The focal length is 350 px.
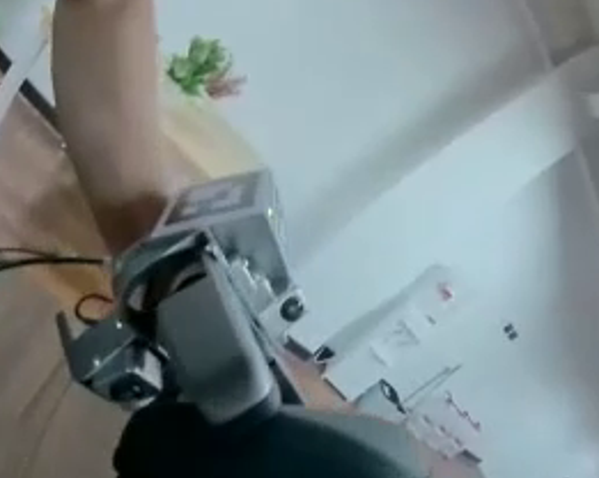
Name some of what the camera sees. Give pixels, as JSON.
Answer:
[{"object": "case", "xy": [269, 472]}]

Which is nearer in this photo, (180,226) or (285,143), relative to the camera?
(180,226)

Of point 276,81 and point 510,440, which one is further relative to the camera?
point 510,440

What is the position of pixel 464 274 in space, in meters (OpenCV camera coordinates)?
(1.256, 0.237, 2.495)

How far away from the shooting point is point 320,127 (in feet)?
7.343

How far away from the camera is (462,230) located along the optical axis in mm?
2127

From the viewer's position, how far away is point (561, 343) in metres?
2.653

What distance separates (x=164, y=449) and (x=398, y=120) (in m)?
2.302

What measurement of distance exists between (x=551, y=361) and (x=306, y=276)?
2695 millimetres

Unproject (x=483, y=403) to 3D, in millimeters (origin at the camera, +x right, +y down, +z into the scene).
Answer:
(1796, 1655, 2908)

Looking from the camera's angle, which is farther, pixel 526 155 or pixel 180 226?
pixel 526 155

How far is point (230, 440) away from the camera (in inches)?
4.68

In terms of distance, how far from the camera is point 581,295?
8.119ft

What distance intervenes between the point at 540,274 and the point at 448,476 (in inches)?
89.66

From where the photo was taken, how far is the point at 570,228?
90.55 inches

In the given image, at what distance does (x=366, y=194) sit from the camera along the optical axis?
231.9 centimetres

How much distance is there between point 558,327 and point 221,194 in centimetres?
351.6

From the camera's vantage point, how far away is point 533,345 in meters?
2.678
